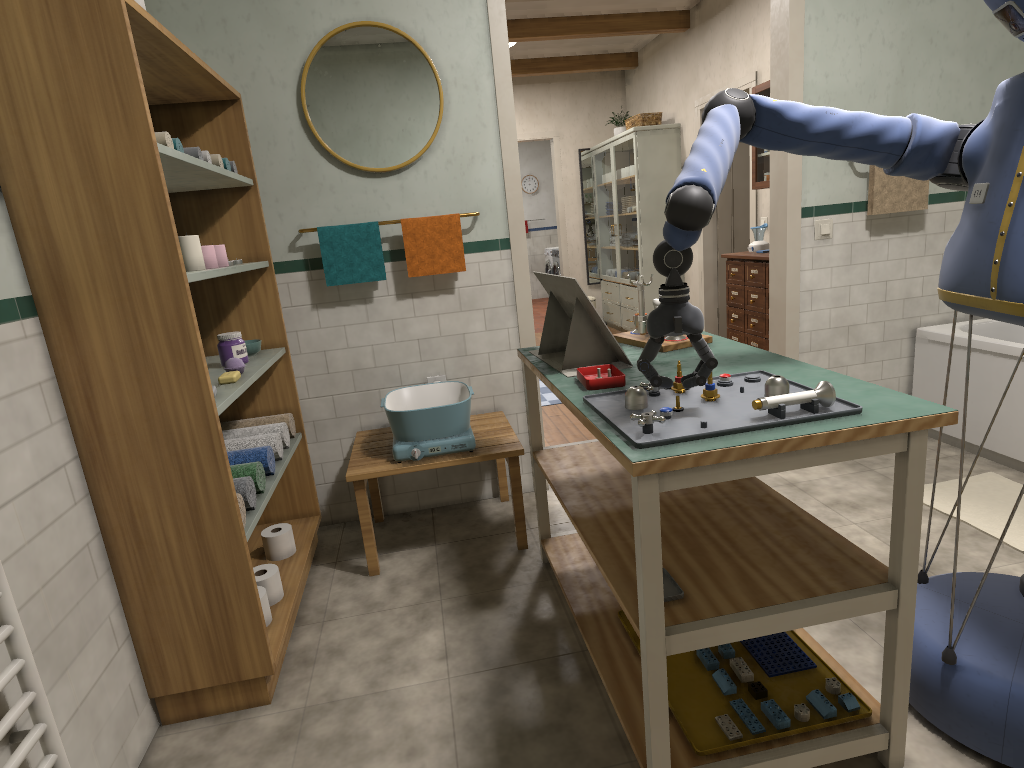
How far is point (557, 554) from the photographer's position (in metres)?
2.171

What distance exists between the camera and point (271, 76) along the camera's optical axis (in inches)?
92.97

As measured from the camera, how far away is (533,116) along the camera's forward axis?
21.845 ft

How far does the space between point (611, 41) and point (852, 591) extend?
19.348ft

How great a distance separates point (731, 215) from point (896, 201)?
2650 mm

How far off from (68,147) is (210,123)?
3.287 feet

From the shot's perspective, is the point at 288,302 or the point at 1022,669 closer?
the point at 1022,669

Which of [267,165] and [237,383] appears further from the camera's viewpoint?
[267,165]

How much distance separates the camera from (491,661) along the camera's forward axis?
181.3 cm

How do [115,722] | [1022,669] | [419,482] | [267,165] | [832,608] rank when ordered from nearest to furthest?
[832,608] < [1022,669] < [115,722] < [267,165] < [419,482]

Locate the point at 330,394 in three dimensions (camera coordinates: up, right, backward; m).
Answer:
(-0.046, -0.791, -2.675)

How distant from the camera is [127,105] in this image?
4.382 feet

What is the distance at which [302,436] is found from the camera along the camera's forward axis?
2.544 meters

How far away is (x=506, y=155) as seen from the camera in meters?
2.560

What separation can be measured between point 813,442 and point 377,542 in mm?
1946

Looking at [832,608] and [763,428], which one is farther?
[832,608]

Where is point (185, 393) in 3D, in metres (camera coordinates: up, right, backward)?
(-0.023, -0.794, -1.492)

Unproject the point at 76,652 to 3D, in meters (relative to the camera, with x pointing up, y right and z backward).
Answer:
(-0.601, -0.976, -1.375)

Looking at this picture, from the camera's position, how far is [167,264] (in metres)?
1.420

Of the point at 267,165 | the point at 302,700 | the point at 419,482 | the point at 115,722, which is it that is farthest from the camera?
the point at 419,482

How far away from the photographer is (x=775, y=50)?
2747 millimetres

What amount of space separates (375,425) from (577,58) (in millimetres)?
5079

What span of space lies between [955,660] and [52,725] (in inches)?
73.35
